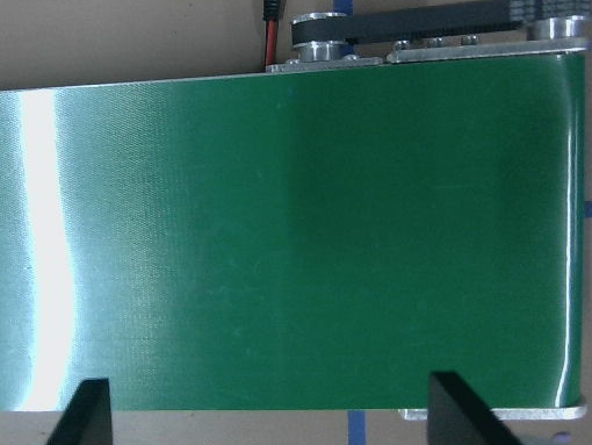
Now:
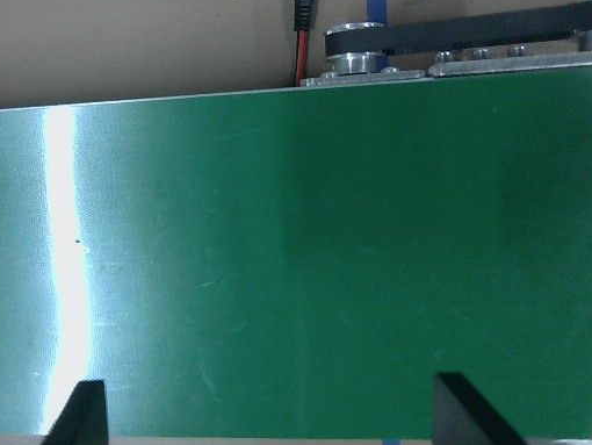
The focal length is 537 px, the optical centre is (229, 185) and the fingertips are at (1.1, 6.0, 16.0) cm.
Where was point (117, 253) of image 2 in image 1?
[102, 238]
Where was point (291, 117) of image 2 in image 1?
[264, 102]
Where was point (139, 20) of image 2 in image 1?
[114, 8]
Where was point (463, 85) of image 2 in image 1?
[418, 71]
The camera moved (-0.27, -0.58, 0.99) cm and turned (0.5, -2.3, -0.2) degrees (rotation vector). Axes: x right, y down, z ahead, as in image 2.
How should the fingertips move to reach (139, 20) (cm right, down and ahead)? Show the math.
Same point in image 1: (114, 8)
Lens distortion: small
With the camera's turn undone = (114, 8) rotated by (-0.5, 2.3, 0.2) degrees = (137, 14)
Disparity in y = 14 - 20 = -6 px, too small to triangulate
Estimated depth: about 29.0 cm
Right of the camera = (x - centre x) * depth / focal length = (139 - 229) * 29.0 / 537 = -4.9 cm
Down from the camera = (y - centre y) * depth / focal length = (20 - 185) * 29.0 / 537 = -8.9 cm
Offset = (right, down, depth) - fingertips = (-4.9, -8.9, 29.0) - (1.1, 6.0, 16.0) = (-6.0, -14.9, 13.0) cm
Between the fingers? no
